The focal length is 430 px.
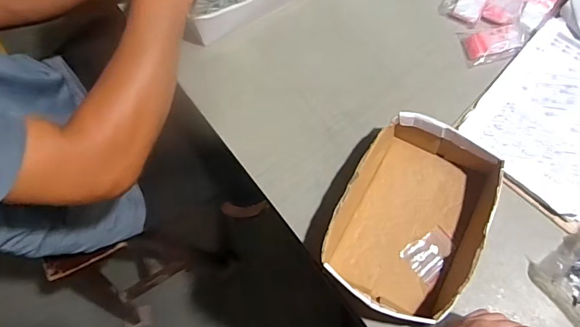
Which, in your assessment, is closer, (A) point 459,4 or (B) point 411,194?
(B) point 411,194

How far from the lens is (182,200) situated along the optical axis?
1.399 meters

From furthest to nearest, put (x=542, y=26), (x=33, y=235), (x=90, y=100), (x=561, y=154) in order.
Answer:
(x=33, y=235), (x=542, y=26), (x=561, y=154), (x=90, y=100)

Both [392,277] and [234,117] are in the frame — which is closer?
[392,277]

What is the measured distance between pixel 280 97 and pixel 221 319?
3.088 feet

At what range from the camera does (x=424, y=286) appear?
54.5 centimetres

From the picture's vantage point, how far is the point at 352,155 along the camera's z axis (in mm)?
622

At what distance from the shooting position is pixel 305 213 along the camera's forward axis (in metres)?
0.600

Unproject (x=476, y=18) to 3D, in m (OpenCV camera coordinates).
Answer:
(0.313, -0.242, 0.675)

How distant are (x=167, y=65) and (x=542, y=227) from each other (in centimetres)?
55.0

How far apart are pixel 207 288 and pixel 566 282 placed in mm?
1106

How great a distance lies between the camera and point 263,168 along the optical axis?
0.633 m

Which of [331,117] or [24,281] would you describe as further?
[24,281]

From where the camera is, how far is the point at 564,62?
0.631 metres

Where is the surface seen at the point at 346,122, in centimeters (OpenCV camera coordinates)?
(9.0, -6.3, 65.0)

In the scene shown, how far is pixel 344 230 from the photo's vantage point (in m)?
0.581

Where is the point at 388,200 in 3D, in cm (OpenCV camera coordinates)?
(14.3, 5.3, 58.8)

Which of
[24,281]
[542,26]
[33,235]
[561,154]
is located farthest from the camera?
[24,281]

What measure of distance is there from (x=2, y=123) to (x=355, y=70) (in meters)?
0.455

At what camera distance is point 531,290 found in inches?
20.93

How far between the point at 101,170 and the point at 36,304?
118.1 cm

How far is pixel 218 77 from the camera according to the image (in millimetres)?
695

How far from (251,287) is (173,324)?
0.837 feet
